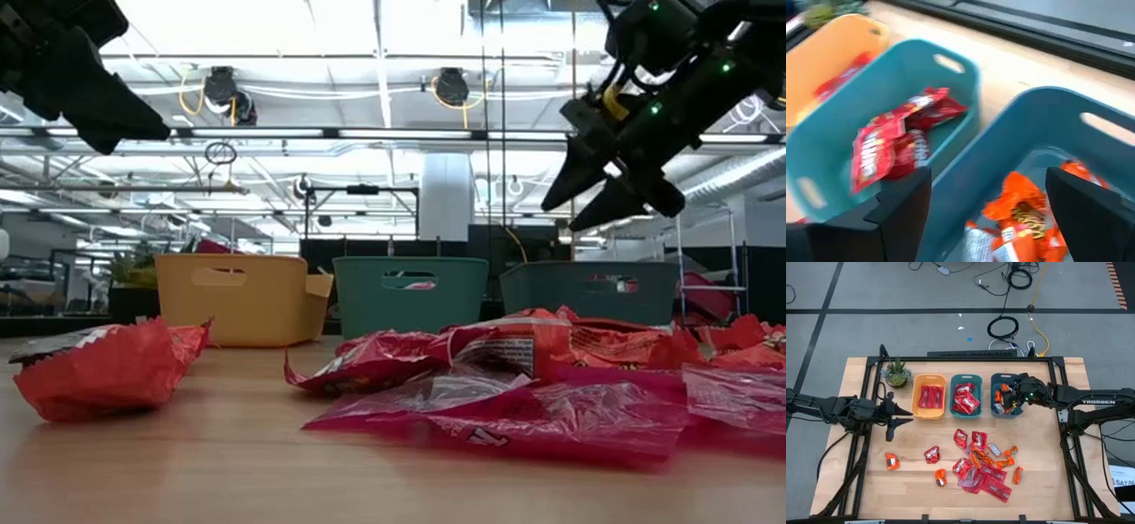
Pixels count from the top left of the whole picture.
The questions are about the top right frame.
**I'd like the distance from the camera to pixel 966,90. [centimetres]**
27.3 centimeters.

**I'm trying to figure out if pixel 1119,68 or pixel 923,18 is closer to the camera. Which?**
Pixel 1119,68.

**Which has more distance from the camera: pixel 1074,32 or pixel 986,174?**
Pixel 1074,32.

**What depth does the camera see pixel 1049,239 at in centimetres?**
17.9 centimeters.

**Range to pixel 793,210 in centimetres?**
30.2 centimeters.

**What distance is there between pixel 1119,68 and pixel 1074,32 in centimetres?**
9.3 centimeters.

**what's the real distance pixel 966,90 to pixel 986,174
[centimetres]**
10.6 centimeters.

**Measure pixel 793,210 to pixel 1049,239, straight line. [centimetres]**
30.7 centimeters.

